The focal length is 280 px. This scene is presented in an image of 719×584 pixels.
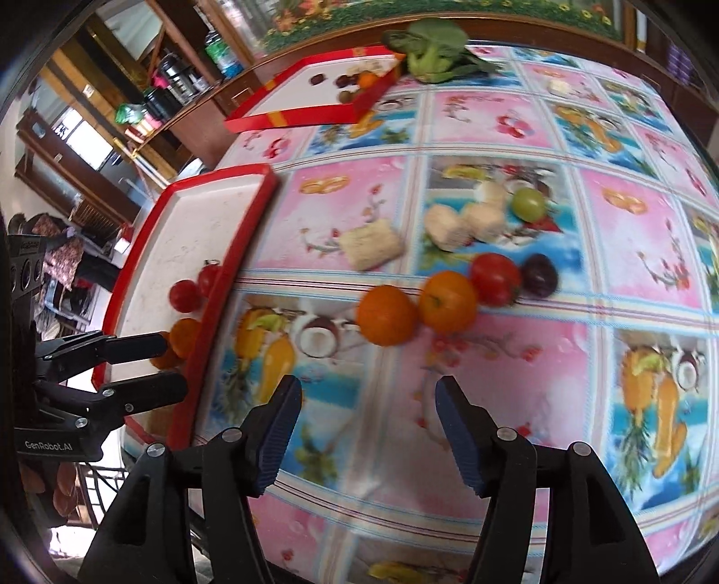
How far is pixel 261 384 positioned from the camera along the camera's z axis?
7.44 inches

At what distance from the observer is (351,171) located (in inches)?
9.56

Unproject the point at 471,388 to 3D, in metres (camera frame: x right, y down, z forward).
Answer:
(0.061, 0.046, 0.147)

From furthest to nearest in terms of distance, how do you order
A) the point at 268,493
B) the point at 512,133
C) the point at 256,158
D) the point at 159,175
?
1. the point at 159,175
2. the point at 256,158
3. the point at 512,133
4. the point at 268,493

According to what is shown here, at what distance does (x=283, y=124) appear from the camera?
12.46 inches

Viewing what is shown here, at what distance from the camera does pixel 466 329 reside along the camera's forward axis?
0.161 metres

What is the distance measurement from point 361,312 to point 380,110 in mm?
277

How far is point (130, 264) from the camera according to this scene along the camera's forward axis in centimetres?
26.4

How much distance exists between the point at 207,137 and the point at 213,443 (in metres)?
1.672

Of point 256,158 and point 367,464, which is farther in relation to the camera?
point 256,158

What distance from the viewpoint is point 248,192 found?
0.909 feet

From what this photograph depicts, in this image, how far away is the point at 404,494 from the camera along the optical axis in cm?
13.4

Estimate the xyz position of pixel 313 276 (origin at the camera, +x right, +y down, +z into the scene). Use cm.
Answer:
(-4.1, -2.5, 21.0)

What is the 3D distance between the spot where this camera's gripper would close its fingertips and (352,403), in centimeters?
4.3

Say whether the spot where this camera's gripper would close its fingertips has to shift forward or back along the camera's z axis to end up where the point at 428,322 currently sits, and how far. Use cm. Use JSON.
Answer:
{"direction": "forward", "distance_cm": 1.9}

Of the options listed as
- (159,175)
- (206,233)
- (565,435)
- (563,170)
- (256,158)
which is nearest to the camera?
(565,435)

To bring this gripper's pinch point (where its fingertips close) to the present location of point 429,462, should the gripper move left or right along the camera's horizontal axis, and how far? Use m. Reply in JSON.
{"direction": "right", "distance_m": 0.035}

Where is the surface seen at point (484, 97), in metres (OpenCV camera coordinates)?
(0.144, -0.258, 0.240)

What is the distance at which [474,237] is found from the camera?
0.591 ft

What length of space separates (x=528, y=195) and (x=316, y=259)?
16.8cm

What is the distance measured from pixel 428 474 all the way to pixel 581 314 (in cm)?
13.8

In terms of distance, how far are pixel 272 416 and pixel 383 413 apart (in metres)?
0.087

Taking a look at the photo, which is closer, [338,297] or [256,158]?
[338,297]

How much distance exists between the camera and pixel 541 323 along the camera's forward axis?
14.7 cm

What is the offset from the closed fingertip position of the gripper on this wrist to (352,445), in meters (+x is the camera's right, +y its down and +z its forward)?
(-0.009, 0.047, 0.025)

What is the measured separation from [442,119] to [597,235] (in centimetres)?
19.8

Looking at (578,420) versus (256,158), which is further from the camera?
(256,158)
